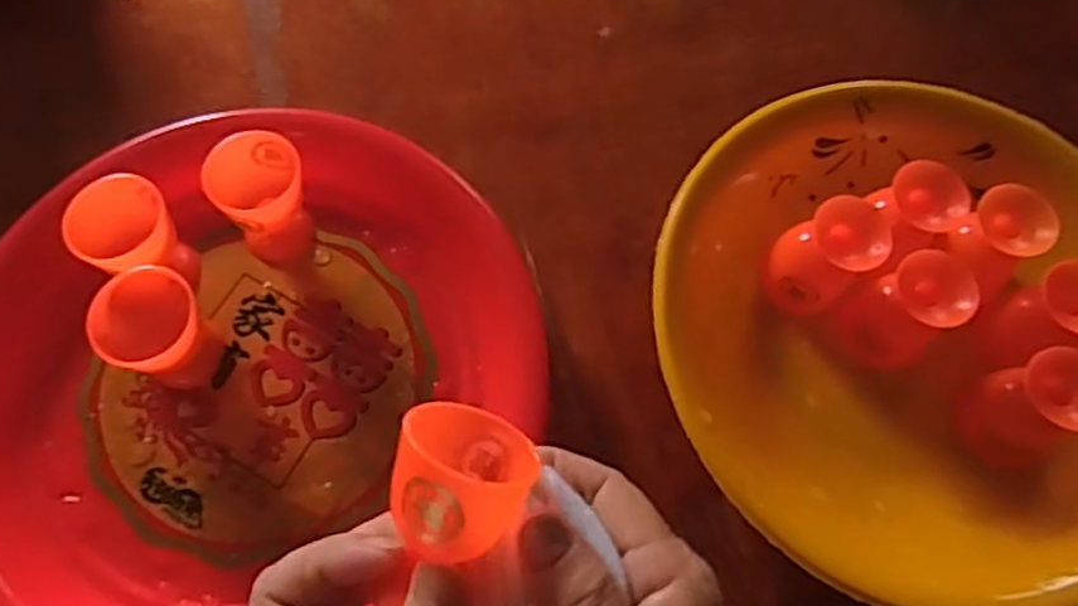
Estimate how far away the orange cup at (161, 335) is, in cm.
36.6
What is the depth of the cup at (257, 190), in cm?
40.1
